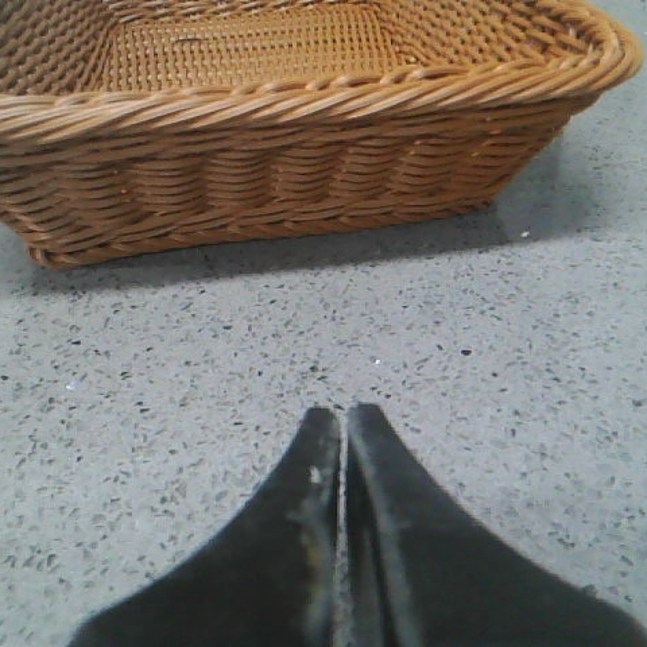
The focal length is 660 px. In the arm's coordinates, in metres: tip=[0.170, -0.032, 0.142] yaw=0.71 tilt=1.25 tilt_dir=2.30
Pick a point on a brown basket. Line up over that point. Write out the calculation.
Brown basket: at (116, 128)
Spot straight below the gripper: (334, 590)
Offset right in the image ≈ -0.057 m
Offset up in the image ≈ 0.093 m
Image right, in the arm's axes = (cos(yaw), sin(yaw)) = (cos(0.71), sin(0.71)) = (0.758, 0.652)
Image up, in the arm's axes = (-sin(yaw), cos(yaw)) = (-0.652, 0.758)
Move = offset right × image right + offset up × image up = -0.057 × (0.758, 0.652) + 0.093 × (-0.652, 0.758) = (-0.104, 0.033) m
Target = tip + move = (0.170, -0.032) + (-0.104, 0.033) = (0.066, 0.001) m
Distance to move = √((-0.104)² + 0.033²) = 0.109 m
Already lined up (within 0.02 m)? 0.109 ≥ 0.02, so no
